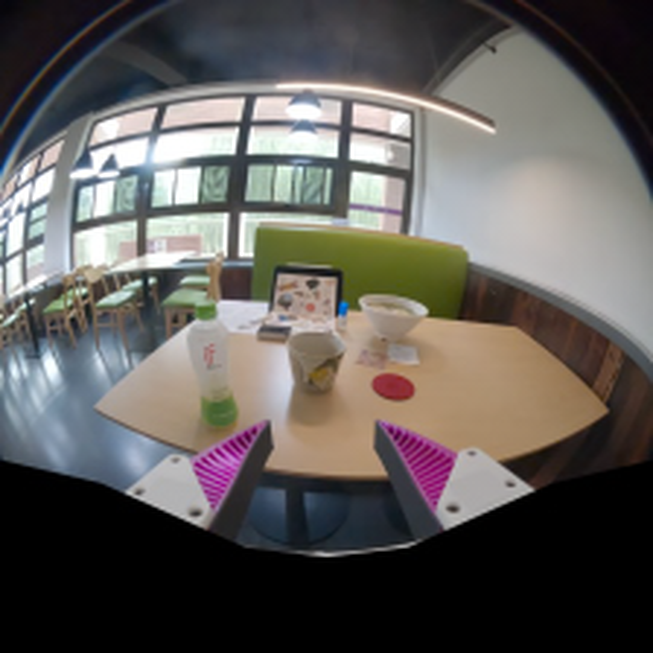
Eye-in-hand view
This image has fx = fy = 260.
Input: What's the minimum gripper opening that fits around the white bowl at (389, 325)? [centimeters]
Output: About 15.2 cm
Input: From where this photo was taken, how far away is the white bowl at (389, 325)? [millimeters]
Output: About 665 mm
